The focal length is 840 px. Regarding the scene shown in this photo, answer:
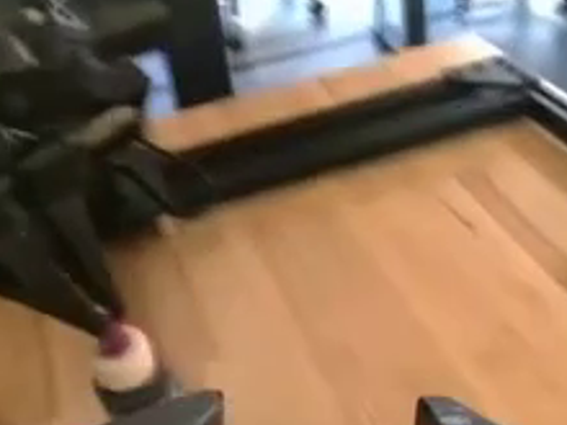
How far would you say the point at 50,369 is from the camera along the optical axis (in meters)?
0.52

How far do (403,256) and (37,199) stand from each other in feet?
0.93

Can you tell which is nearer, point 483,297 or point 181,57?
point 483,297

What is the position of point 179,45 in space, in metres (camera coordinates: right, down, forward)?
(-0.118, -0.186, 0.957)

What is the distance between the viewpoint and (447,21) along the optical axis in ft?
10.83

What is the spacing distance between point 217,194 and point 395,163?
0.14 meters

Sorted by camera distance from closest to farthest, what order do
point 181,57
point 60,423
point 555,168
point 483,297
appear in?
1. point 60,423
2. point 483,297
3. point 555,168
4. point 181,57

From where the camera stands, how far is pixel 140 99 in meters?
0.41

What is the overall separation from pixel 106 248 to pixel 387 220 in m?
0.21

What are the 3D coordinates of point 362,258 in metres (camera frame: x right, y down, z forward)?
(0.053, 0.032, 0.570)

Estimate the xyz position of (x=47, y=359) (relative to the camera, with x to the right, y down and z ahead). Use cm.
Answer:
(-15.2, 9.5, 52.6)

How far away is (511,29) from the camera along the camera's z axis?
3165 mm

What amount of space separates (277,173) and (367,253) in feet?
0.41

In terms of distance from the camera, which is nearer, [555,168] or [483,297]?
[483,297]

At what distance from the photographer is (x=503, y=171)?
0.64 metres

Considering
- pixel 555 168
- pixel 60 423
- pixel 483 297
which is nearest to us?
pixel 60 423

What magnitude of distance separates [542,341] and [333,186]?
0.742ft

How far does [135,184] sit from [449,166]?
240mm

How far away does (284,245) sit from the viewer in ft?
1.96

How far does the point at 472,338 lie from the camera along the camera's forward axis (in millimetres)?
487

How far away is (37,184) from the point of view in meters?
0.35

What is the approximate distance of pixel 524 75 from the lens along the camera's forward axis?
0.73m
